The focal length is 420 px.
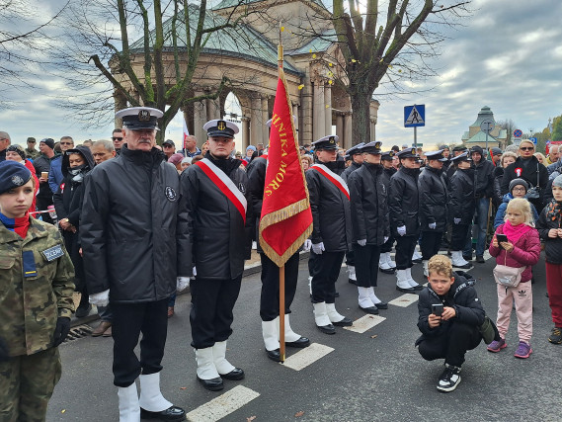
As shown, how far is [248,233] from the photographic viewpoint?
422cm

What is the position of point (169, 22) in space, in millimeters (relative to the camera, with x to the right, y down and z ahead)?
(-4029, -6815, 15027)

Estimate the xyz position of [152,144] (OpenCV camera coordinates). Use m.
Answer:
(-1.03, -0.53, 3.33)

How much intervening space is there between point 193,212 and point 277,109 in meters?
1.51

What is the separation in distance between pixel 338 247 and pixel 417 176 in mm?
2735

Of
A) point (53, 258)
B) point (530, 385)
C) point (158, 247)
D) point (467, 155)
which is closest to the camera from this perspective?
point (53, 258)

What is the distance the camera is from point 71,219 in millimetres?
4731

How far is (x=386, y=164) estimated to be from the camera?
8022 mm

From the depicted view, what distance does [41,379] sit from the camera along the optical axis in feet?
8.62

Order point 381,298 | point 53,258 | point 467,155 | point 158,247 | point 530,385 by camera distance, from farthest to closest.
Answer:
point 467,155, point 381,298, point 530,385, point 158,247, point 53,258

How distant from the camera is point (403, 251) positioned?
6885 millimetres

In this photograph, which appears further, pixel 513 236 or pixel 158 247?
pixel 513 236

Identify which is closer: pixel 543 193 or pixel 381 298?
pixel 381 298

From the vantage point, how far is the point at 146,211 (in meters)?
3.18

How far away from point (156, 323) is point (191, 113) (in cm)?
2200

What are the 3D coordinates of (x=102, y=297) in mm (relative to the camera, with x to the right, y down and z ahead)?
(-1298, 631, 3025)

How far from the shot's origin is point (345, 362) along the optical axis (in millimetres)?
4299

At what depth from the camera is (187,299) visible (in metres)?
6.39

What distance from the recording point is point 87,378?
13.2ft

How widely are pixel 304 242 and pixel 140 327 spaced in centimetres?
208

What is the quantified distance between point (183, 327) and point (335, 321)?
194 centimetres

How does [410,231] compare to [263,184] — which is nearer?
[263,184]

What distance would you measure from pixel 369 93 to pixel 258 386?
34.6 ft
